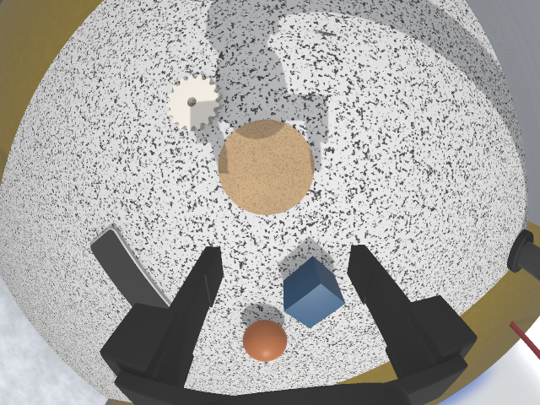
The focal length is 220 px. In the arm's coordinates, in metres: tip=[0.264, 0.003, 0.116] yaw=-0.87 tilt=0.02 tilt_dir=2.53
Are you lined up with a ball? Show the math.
Ball: pixel (265, 340)
Spot straight below the gripper: (283, 211)
Error right in the picture ≈ -0.018 m
Error up in the picture ≈ -0.143 m
Picture right, in the arm's axes = (cos(yaw), sin(yaw)) = (cos(-0.87), sin(-0.87)) = (0.645, -0.764)
Picture up, in the arm's axes = (-sin(yaw), cos(yaw)) = (0.764, 0.645)
Move = error right × picture right + error up × picture up = -0.018 × (0.645, -0.764) + (-0.143) × (0.764, 0.645) = (-0.121, -0.078) m
Goal = tip + move = (0.264, 0.003) + (-0.121, -0.078) = (0.143, -0.075) m
Length of the move = √((-0.121)² + (-0.078)²) = 0.144 m
Lined up (within 0.02 m)? 0.144 ≥ 0.02, so no
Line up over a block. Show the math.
Block: pixel (311, 293)
Spot straight below the gripper: (283, 211)
Error right in the picture ≈ 0.026 m
Error up in the picture ≈ -0.064 m
Picture right, in the arm's axes = (cos(yaw), sin(yaw)) = (cos(-0.87), sin(-0.87)) = (0.645, -0.764)
Picture up, in the arm's axes = (-sin(yaw), cos(yaw)) = (0.764, 0.645)
Move = error right × picture right + error up × picture up = 0.026 × (0.645, -0.764) + (-0.064) × (0.764, 0.645) = (-0.032, -0.061) m
Goal = tip + move = (0.264, 0.003) + (-0.032, -0.061) = (0.232, -0.058) m
Length of the move = √((-0.032)² + (-0.061)²) = 0.069 m
Lined up before the move (within 0.02 m)? 0.069 ≥ 0.02, so no
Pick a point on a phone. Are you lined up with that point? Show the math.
Phone: pixel (126, 270)
Spot straight below the gripper: (283, 211)
Error right in the picture ≈ -0.209 m
Error up in the picture ≈ -0.085 m
Picture right, in the arm's axes = (cos(yaw), sin(yaw)) = (cos(-0.87), sin(-0.87)) = (0.645, -0.764)
Picture up, in the arm's axes = (-sin(yaw), cos(yaw)) = (0.764, 0.645)
Move = error right × picture right + error up × picture up = -0.209 × (0.645, -0.764) + (-0.085) × (0.764, 0.645) = (-0.200, 0.105) m
Goal = tip + move = (0.264, 0.003) + (-0.200, 0.105) = (0.064, 0.108) m
Length of the move = √((-0.200)² + 0.105²) = 0.226 m
Lined up (within 0.02 m)? 0.226 ≥ 0.02, so no
